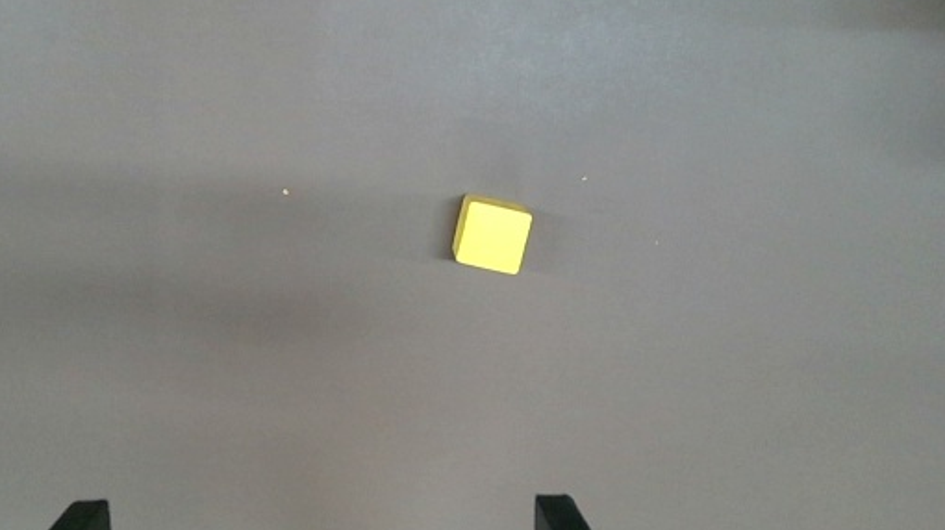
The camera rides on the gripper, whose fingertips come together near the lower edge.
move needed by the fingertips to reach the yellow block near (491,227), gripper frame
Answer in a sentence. The move is 10.7 centimetres to the right, 3.1 centimetres up and 39.6 centimetres forward.
